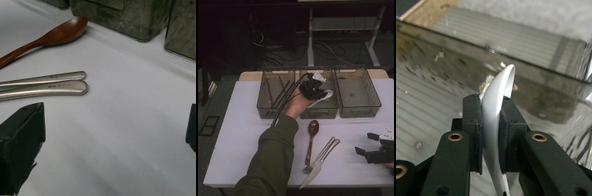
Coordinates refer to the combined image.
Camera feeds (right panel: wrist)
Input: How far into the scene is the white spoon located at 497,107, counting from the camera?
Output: Roughly 9.4 centimeters from the viewpoint.
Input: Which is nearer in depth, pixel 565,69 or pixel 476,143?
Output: It looks like pixel 476,143 is nearer.
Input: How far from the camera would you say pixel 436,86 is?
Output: About 22.1 centimeters from the camera.
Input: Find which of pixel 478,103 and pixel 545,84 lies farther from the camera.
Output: Farther: pixel 545,84
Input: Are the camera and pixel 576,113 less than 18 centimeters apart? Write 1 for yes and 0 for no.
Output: 1
